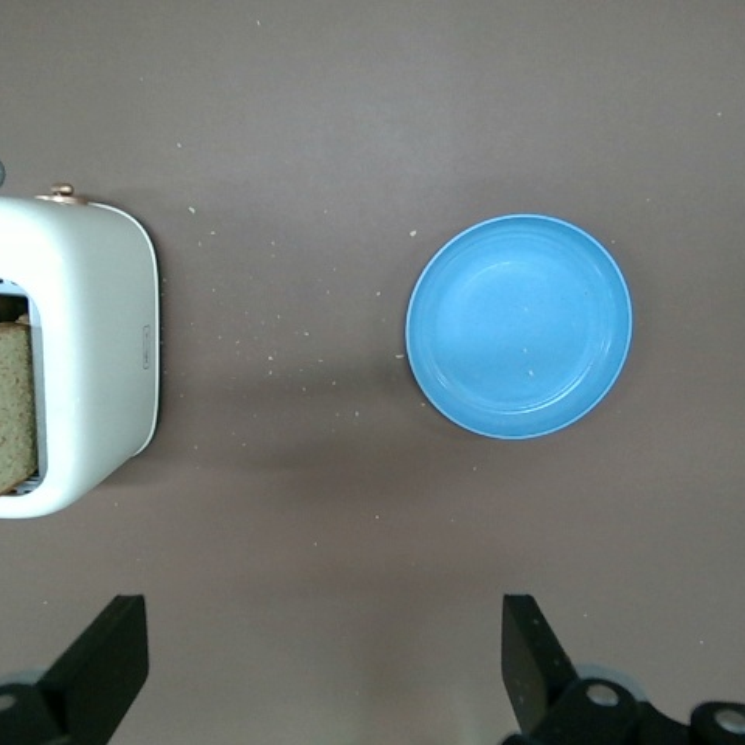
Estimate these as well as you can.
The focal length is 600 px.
Q: what in-plane offset gets the end effector aligned with the blue plate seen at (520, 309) in the wrist cam view
I need it in cm.
A: 14.9 centimeters right, 9.1 centimeters up.
Q: what in-plane offset gets the end effector aligned with the toaster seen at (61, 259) in the wrist cam view
I need it in cm.
A: 18.8 centimeters left, 12.0 centimeters up.
Q: From the tips of the fingers, how far forward along the approach axis is the toaster? I need it in cm.
A: ~23.6 centimeters.
Q: Estimate how much forward motion is left before the fingertips draw even with the blue plate. I need it in cm.
A: ~38.6 centimeters.
